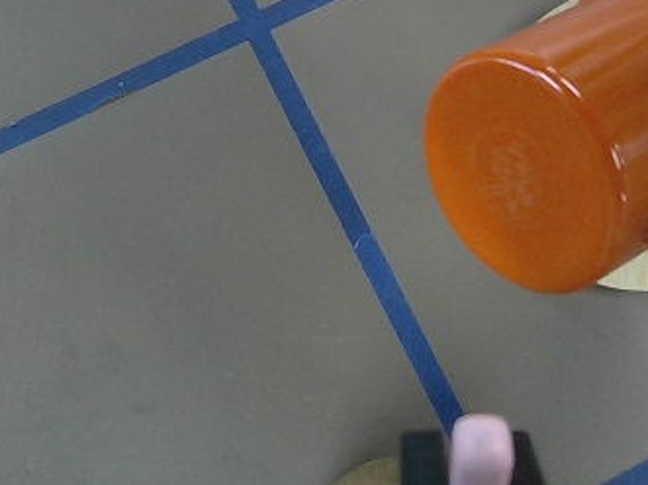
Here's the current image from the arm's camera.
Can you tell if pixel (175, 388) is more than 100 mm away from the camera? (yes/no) yes
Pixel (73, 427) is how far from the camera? approx. 373 mm
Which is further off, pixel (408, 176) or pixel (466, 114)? pixel (408, 176)
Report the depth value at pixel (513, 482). approx. 140 mm
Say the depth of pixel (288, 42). approx. 380 mm
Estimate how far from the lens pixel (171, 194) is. approx. 378 mm
